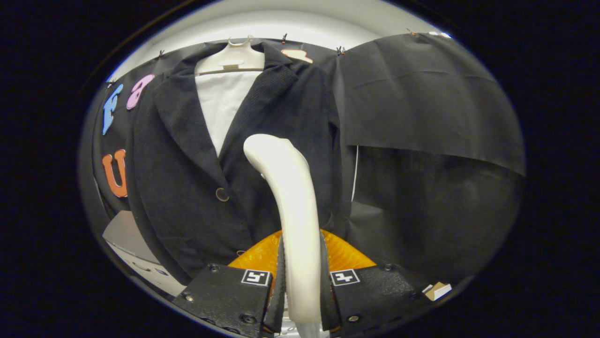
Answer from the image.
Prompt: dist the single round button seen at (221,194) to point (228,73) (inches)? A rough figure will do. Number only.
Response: 8

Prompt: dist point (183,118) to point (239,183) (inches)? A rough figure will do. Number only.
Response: 5

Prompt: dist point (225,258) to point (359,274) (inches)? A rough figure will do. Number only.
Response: 9

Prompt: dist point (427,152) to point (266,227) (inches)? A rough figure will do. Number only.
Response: 22

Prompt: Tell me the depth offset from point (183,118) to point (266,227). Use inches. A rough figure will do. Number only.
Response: 3

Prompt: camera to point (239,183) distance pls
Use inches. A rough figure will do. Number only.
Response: 8

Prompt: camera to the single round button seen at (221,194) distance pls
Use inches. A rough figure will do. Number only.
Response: 7

